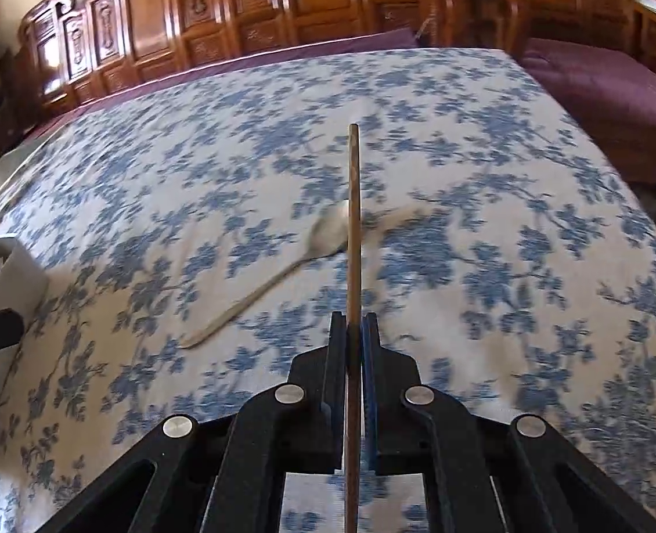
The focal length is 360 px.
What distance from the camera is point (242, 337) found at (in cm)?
20.1

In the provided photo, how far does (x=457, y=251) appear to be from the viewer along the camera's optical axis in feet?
0.702

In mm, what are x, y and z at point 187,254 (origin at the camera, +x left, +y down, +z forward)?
(106, -8, 256)

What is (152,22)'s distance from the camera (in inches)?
41.13

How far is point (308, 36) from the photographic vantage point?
1.033m

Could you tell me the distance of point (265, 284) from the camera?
224 mm

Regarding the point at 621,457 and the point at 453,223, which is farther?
the point at 453,223

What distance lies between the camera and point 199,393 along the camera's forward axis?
18.0cm

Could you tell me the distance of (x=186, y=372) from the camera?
0.190 metres

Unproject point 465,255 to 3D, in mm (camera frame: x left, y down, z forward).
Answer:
(-85, -6, 211)

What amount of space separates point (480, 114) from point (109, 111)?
2.324ft

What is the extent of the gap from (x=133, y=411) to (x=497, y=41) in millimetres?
879

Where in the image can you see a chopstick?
(353, 217)

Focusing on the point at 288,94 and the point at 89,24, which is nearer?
the point at 288,94

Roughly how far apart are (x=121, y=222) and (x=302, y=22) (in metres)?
1.054

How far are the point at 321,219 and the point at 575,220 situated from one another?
0.612 ft

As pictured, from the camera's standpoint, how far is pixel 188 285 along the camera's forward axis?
0.234m

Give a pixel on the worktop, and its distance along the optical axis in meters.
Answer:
(530, 252), 0.202 meters

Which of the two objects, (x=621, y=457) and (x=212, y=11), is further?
(x=212, y=11)
